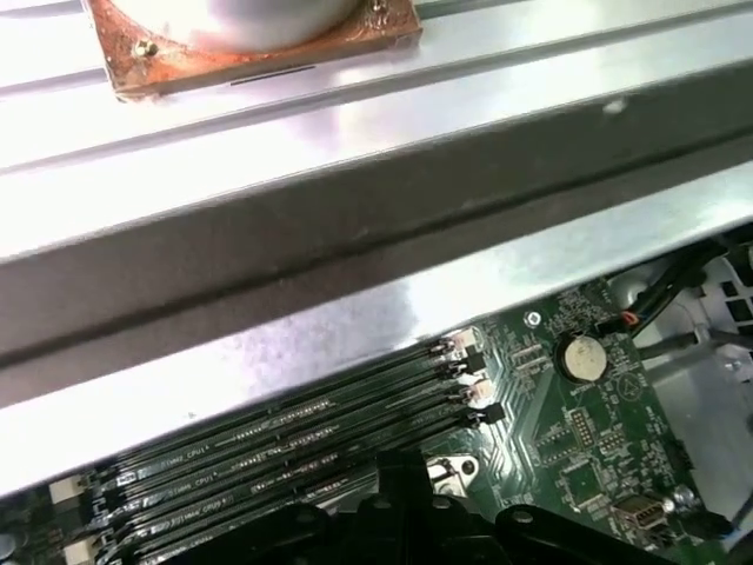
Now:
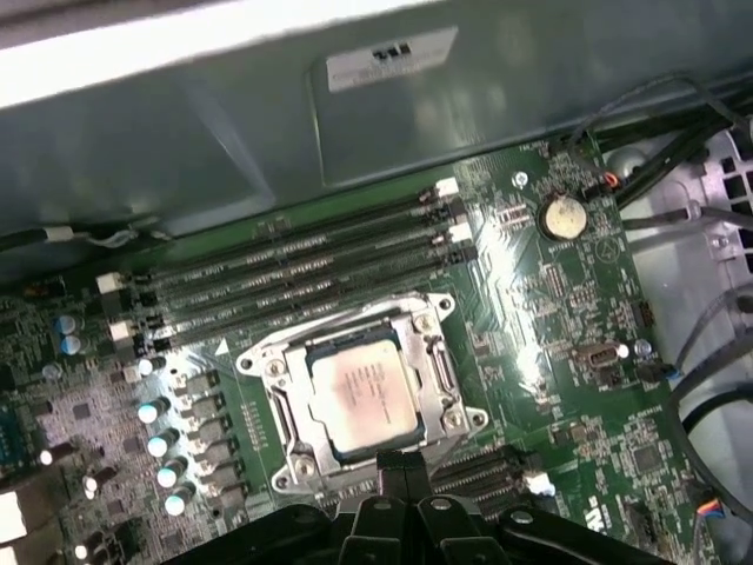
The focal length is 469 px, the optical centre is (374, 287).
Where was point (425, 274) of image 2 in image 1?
[443, 435]
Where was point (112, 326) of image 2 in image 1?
[67, 546]
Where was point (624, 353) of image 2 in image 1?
[669, 507]
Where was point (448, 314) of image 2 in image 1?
[473, 479]
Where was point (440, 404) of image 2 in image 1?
out of view
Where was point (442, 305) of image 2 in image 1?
[465, 469]
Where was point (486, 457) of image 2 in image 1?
out of view
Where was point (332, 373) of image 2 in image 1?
out of view
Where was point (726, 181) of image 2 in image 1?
[729, 304]
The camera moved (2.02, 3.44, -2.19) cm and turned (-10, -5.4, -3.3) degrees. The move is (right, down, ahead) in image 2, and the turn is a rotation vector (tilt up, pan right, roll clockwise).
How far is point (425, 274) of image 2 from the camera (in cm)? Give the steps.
Same point in image 1: (443, 435)
Lens distortion: small
Corrected for the turn = (443, 435) rotated by (10, 5.4, 3.3) degrees = (479, 355)
Parallax in y = 355 - 274 = 81 px
Pixels from centre = 355 - 287 = 68 px
Depth = (focal length * move down - pixels from centre * move ahead) / parallax = (469 * 3.44 - 68 * (-2.19)) / 81 = (1613.36 - (-148.92)) / 81 = 1762.28 / 81 = 21.8 cm
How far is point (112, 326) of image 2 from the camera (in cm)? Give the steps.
Same point in image 1: (67, 546)
Lens distortion: small
Corrected for the turn = (67, 546) rotated by (10, 5.4, 3.3) degrees = (135, 423)
Parallax in y = 423 - 326 = 97 px
Pixels from centre = 423 - 287 = 136 px
Depth = (focal length * move down - pixels from centre * move ahead) / parallax = (469 * 3.44 - 136 * (-2.19)) / 97 = (1613.36 - (-297.84)) / 97 = 1911.2 / 97 = 19.7 cm
